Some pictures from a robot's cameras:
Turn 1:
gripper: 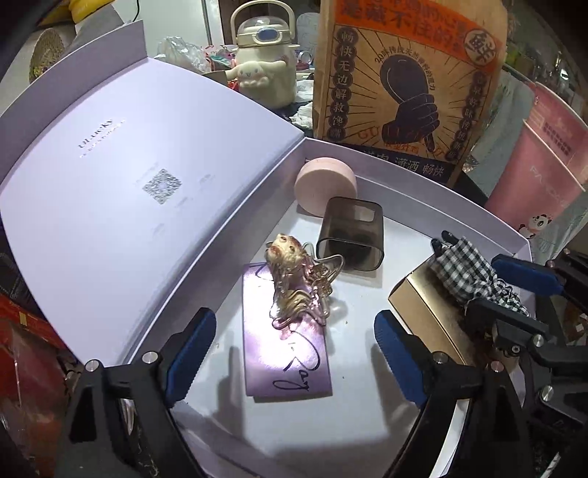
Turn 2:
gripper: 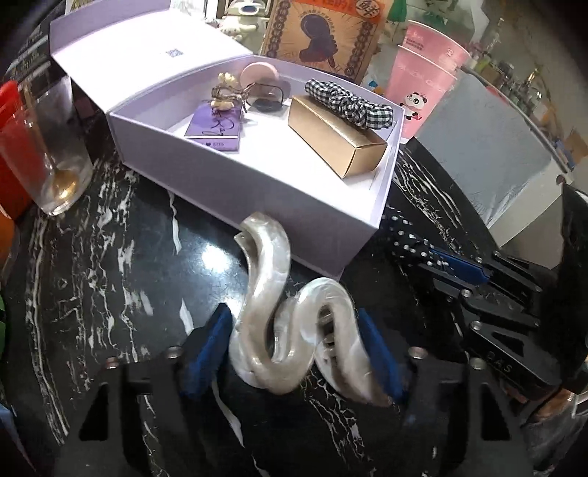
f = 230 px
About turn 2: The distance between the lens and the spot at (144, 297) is 11.4 cm.
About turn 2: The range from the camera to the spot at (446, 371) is 6.0 cm.
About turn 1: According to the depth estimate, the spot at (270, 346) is 12.3 cm from the camera.
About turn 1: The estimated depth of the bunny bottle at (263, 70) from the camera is 23.2 cm.
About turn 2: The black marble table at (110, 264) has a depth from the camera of 11.7 cm.
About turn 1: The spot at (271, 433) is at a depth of 10.7 cm.
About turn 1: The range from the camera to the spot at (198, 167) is 12.5 cm.
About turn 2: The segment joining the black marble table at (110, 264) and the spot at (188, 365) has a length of 10.5 cm.
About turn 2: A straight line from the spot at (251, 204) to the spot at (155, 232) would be 7.4 cm long.
